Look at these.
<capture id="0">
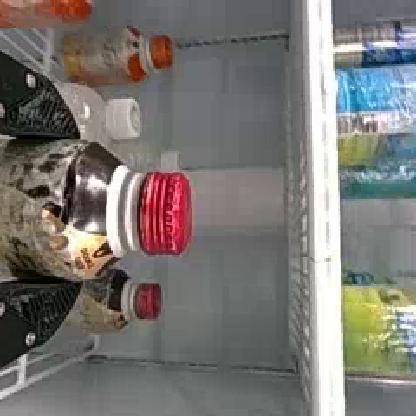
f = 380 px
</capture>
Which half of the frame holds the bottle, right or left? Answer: left
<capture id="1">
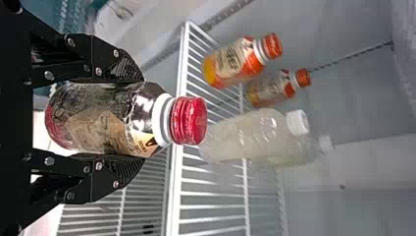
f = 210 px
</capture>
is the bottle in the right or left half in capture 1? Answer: left
